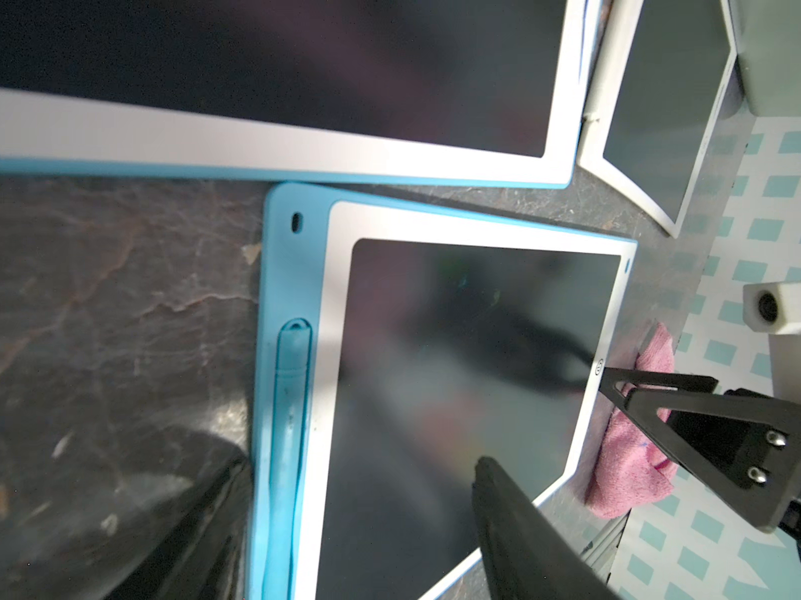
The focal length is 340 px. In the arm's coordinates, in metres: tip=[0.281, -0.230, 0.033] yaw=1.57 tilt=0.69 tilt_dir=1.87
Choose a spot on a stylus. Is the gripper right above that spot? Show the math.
Stylus: at (295, 332)
Spot straight below the gripper: (328, 449)
Error right in the image ~ -0.009 m
Error up in the image ~ 0.040 m
Image right, in the arm's axes = (cos(yaw), sin(yaw)) = (cos(1.57), sin(1.57)) = (0.001, 1.000)
Image up, in the arm's axes = (-sin(yaw), cos(yaw)) = (-1.000, 0.001)
Move = error right * image right + error up * image up = -0.009 * (0.001, 1.000) + 0.040 * (-1.000, 0.001) = (-0.040, -0.009) m
New position = tip + move = (0.281, -0.230) + (-0.040, -0.009) = (0.241, -0.239) m
Length of the move = sqrt((-0.040)**2 + (-0.009)**2) = 0.041 m
Lined up (within 0.02 m)? 0.041 >= 0.02, so no
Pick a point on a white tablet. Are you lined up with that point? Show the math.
White tablet: at (666, 59)
Spot straight below the gripper: (328, 449)
Error right in the image ~ 0.240 m
Error up in the image ~ 0.145 m
Image right, in the arm's axes = (cos(yaw), sin(yaw)) = (cos(1.57), sin(1.57)) = (0.001, 1.000)
Image up, in the arm's axes = (-sin(yaw), cos(yaw)) = (-1.000, 0.001)
Move = error right * image right + error up * image up = 0.240 * (0.001, 1.000) + 0.145 * (-1.000, 0.001) = (-0.145, 0.240) m
New position = tip + move = (0.281, -0.230) + (-0.145, 0.240) = (0.136, 0.010) m
Length of the move = sqrt((-0.145)**2 + 0.240**2) = 0.280 m
Lined up (within 0.02 m)? 0.280 >= 0.02, so no
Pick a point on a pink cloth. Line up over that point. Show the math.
Pink cloth: at (636, 471)
Spot straight below the gripper: (328, 449)
Error right in the image ~ 0.330 m
Error up in the image ~ -0.174 m
Image right, in the arm's axes = (cos(yaw), sin(yaw)) = (cos(1.57), sin(1.57)) = (0.001, 1.000)
Image up, in the arm's axes = (-sin(yaw), cos(yaw)) = (-1.000, 0.001)
Move = error right * image right + error up * image up = 0.330 * (0.001, 1.000) + (-0.174) * (-1.000, 0.001) = (0.174, 0.330) m
New position = tip + move = (0.281, -0.230) + (0.174, 0.330) = (0.455, 0.100) m
Length of the move = sqrt(0.174**2 + 0.330**2) = 0.373 m
Lined up before moving (within 0.02 m)? 0.373 >= 0.02, so no
